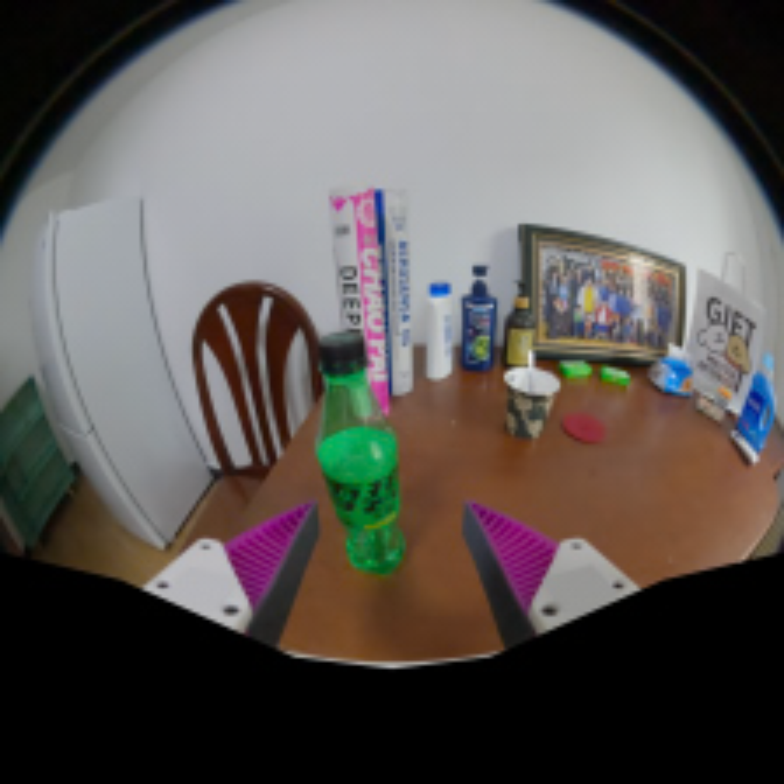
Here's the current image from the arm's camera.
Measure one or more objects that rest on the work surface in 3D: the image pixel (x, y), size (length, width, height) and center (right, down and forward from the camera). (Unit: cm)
1. green plastic bottle: [358, 449], [5.6, 2.9, 24.7], [-2.1, 8.5, 23.3] cm

